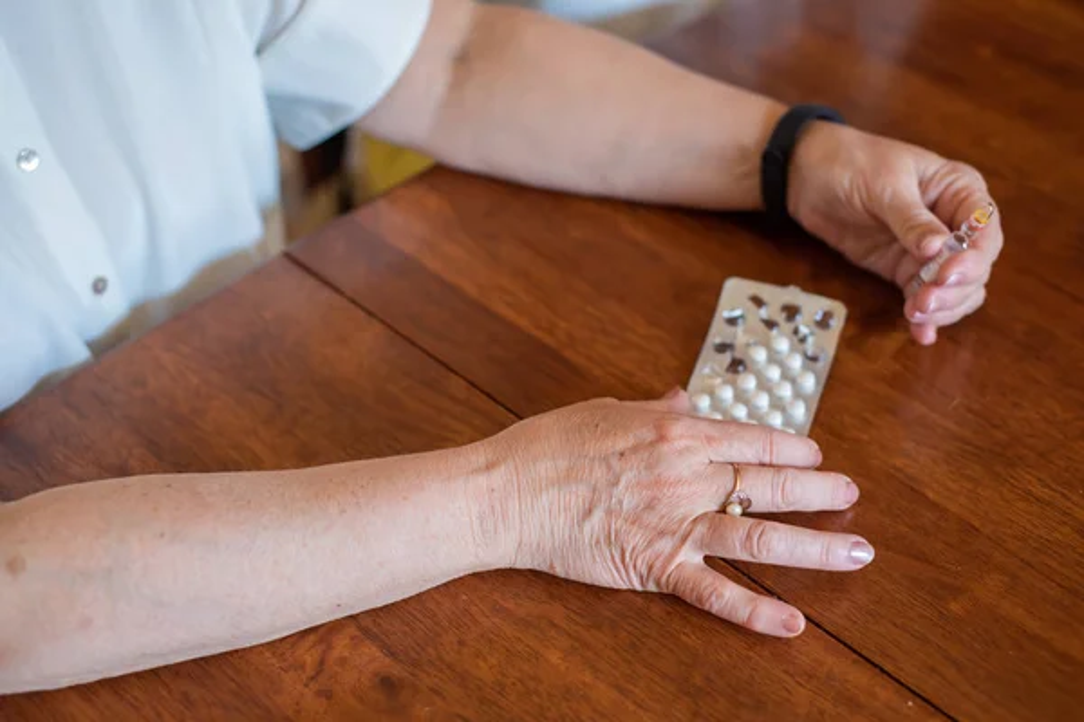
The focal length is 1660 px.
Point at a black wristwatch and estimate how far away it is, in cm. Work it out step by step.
Location: (784, 154)
Opposite edges: (765, 210), (808, 105)
Apparent size = √((808 - 765)² + (210 - 105)²) = 113 px
Real size ≈ 5.7 cm
Distance from the camera = focal length · real size / apparent size = 1660 · 5.7 / 113 = 83.7 cm
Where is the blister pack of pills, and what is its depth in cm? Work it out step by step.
Location: (766, 356)
Opposite edges: (716, 417), (815, 295)
Apparent size = √((815 - 716)² + (417 - 295)²) = 157 px
Real size ≈ 7.4 cm
Distance from the camera = focal length · real size / apparent size = 1660 · 7.4 / 157 = 78.2 cm
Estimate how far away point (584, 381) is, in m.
0.770
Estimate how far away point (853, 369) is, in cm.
77.6
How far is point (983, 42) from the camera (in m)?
0.946
